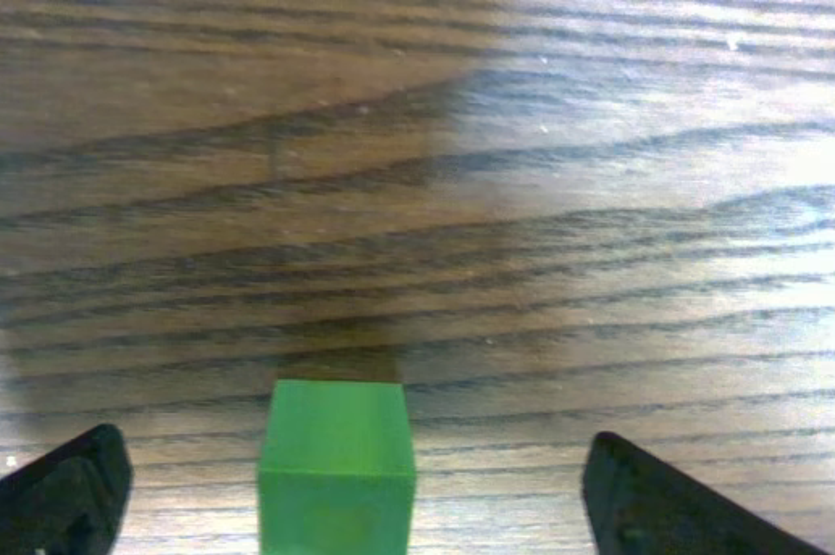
Measured left/right from the fingertips, the green cube sits 0.3 centimetres to the left.
The estimated depth of the green cube from the camera is 8.4 centimetres.
